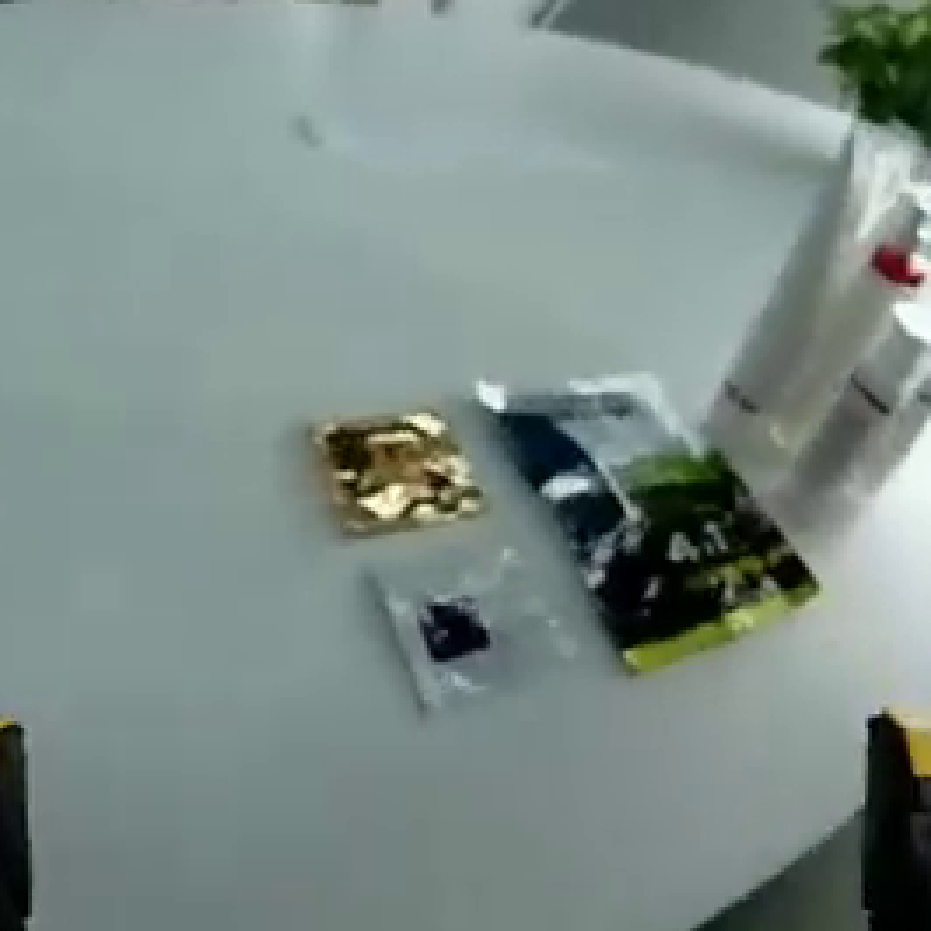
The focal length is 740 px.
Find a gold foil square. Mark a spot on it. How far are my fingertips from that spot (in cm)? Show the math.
Where the fingertips would meet: pixel (407, 697), depth ~ 12.4 cm
Gold foil square: pixel (400, 470), depth ~ 31.6 cm
Forward = object depth - fingertip depth = 31.6 - 12.4 = 19.2 cm
Right of the fingertips ~ -0.6 cm
Down from the fingertips ~ -2.5 cm
Straight-line distance = sqrt(forward**2 + right**2 + down**2) = sqrt(19.2**2 + (-0.6)**2 + (-2.5)**2) = 19.4 cm
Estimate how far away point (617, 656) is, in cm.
26.5
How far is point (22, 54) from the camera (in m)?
0.653
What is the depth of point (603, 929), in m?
0.183
